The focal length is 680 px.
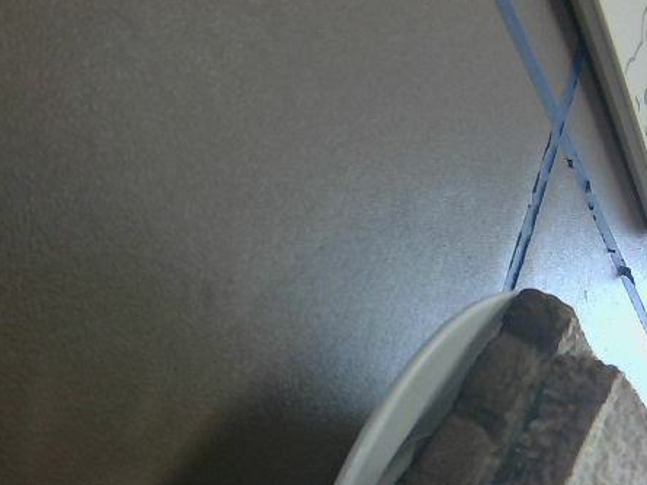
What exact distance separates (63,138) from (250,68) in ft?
0.171

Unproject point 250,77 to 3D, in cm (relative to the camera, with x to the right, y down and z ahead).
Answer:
(-1.7, -3.9, 16.0)

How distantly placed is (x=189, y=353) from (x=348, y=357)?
5.8cm

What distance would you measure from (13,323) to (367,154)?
0.111 m

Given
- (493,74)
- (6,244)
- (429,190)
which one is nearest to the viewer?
(6,244)

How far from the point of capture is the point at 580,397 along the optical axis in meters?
0.169

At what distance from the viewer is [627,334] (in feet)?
1.291

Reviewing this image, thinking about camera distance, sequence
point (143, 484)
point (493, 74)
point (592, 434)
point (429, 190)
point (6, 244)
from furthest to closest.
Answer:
point (493, 74) > point (429, 190) > point (592, 434) > point (143, 484) > point (6, 244)

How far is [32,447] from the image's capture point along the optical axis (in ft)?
0.399

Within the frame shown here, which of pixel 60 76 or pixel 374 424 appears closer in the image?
pixel 60 76

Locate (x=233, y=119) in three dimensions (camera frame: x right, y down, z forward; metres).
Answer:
(-0.021, -0.028, 0.156)

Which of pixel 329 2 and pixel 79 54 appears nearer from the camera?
pixel 79 54

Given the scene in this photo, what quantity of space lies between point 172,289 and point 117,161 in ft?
0.097

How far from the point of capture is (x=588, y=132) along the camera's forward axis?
0.333 m

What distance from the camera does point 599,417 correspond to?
167mm

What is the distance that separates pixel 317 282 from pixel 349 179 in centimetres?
3.1

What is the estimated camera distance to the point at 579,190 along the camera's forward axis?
327 mm

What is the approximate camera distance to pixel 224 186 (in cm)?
15.5

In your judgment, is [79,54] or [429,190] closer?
[79,54]

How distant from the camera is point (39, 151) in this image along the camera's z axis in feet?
0.397

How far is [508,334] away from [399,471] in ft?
0.155

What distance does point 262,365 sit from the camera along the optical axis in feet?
0.543

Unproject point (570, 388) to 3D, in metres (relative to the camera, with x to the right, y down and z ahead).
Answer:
(0.062, 0.037, 0.170)
